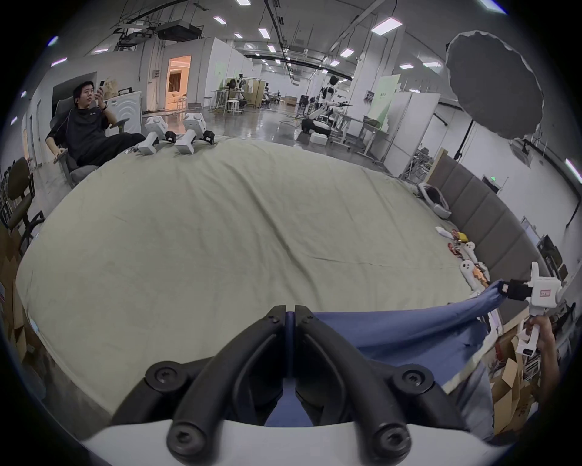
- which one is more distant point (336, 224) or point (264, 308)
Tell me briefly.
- Point (336, 224), it's more distant.
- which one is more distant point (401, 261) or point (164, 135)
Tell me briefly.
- Point (164, 135), it's more distant.
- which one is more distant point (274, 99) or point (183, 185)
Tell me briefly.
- Point (274, 99), it's more distant.
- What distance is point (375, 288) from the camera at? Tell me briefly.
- 0.33 m or so.
